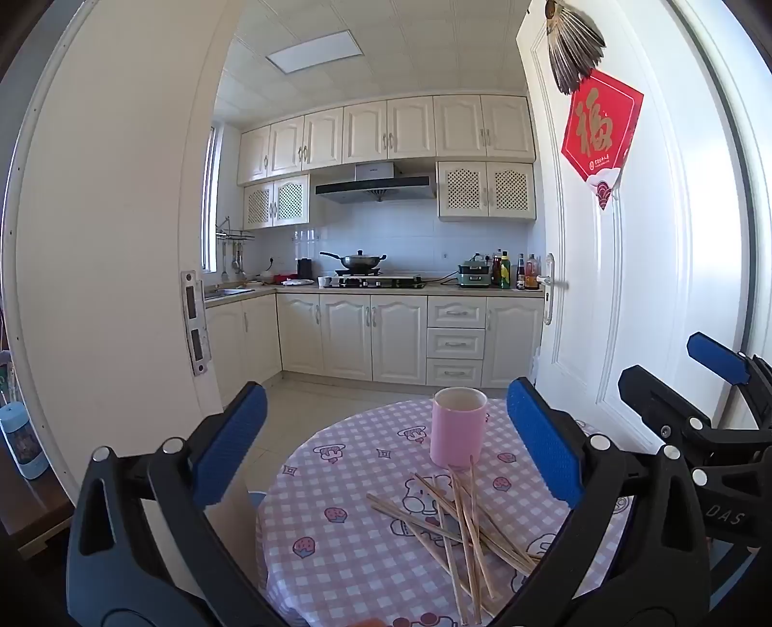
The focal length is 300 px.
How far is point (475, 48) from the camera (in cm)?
130.3
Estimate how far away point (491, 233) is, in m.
2.338
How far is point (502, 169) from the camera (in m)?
1.996
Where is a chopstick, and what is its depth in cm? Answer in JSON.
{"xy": [440, 512], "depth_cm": 29.0}
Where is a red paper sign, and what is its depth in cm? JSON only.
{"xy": [604, 107], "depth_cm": 46.6}
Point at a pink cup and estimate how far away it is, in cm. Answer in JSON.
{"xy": [459, 412], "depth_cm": 37.0}
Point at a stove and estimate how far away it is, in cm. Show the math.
Location: (403, 281)
Edges: (333, 281), (422, 282)
Size in the image = √((422 - 333)² + (282 - 281)²) = 89 px
True size ≈ 70.0 cm
Distance from the camera = focal length × true size / size in the image = 300 × 70.0 / 89 = 236.0 cm
